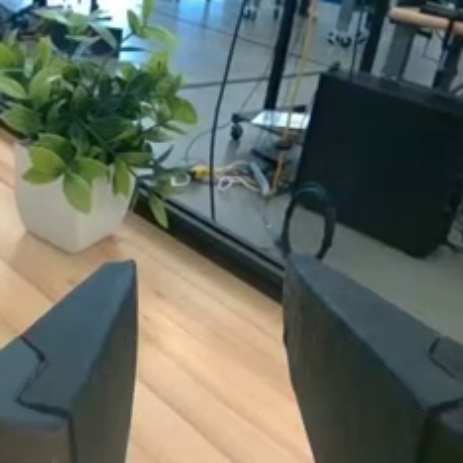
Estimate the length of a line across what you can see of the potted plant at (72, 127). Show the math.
Physical span ≈ 11.2 cm
Edge pixels: (16, 147), (177, 92)
Span in the image = sqrt((177 - 16)^2 + (147 - 92)^2) = 170 px
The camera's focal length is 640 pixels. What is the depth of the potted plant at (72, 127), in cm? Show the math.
Distance from the camera = focal length * physical span / span in the image = 640 * 11.2 / 170 = 42.2 cm
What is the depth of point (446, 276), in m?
2.365
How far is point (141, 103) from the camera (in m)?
0.419
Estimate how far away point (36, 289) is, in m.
0.422
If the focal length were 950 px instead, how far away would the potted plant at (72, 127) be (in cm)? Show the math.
Distance from the camera = focal length * physical span / span in the image = 950 * 11.2 / 170 = 62.6 cm
